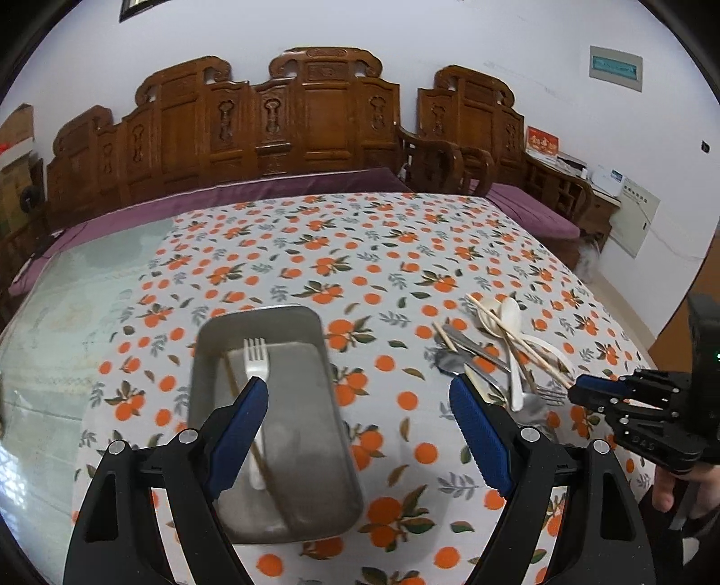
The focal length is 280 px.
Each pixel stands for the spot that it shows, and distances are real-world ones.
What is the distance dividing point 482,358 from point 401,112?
1325 millimetres

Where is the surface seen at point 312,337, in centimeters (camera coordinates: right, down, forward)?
(-4.9, 3.3, 28.7)

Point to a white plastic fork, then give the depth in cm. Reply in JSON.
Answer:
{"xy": [257, 360], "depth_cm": 26.4}

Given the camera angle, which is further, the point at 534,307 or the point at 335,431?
the point at 534,307

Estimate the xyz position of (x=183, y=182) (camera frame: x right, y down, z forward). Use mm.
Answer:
(-827, -580, 1016)

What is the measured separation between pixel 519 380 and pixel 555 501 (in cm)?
14.4

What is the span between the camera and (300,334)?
0.945 feet

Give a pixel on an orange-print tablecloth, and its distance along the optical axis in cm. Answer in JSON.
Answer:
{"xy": [315, 243], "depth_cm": 46.2}

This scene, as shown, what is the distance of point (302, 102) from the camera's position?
3.238ft

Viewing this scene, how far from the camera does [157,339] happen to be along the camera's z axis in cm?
28.5

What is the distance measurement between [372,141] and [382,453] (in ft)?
4.232

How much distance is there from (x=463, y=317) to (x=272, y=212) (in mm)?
443

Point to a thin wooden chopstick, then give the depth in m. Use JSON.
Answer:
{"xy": [234, 383], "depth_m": 0.254}

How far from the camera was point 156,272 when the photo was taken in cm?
38.7

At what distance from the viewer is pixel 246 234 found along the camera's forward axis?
0.480 m

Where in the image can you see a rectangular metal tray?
[315, 342]

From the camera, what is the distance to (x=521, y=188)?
133.1cm

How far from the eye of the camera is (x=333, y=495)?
0.186m

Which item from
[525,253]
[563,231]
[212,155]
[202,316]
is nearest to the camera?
[202,316]

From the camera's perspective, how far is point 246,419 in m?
0.091

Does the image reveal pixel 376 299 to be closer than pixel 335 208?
Yes
